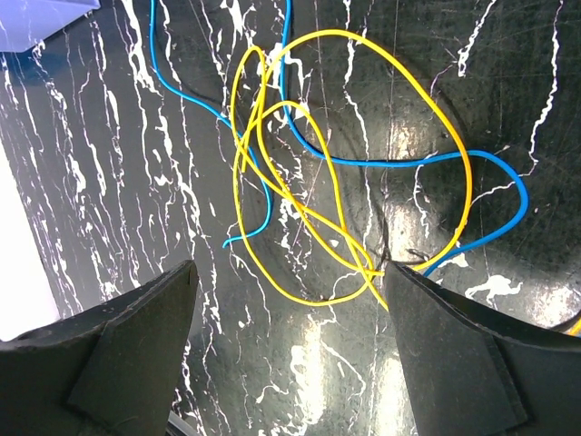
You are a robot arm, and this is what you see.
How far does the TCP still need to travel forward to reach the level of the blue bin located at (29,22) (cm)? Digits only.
21.8
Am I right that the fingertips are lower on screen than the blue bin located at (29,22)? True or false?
true
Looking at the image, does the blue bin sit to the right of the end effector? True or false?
false
